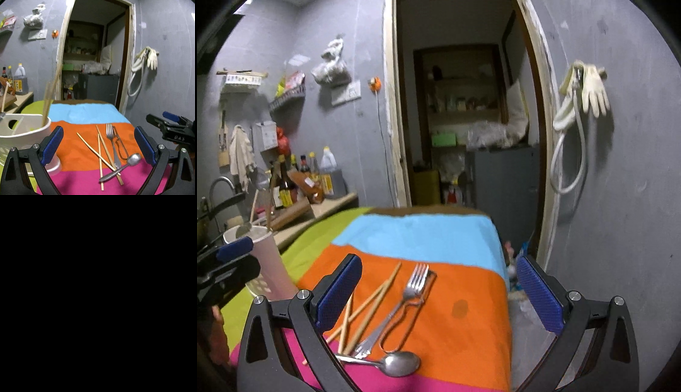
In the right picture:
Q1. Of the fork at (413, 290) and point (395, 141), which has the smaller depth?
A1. the fork at (413, 290)

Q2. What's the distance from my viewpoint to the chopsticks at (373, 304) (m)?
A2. about 0.222 metres

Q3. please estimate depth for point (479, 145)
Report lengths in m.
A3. about 1.208 metres

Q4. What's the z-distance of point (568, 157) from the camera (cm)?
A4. about 66.0 centimetres

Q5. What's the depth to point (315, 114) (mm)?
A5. about 746 millimetres

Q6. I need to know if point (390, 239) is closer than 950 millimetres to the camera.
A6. yes

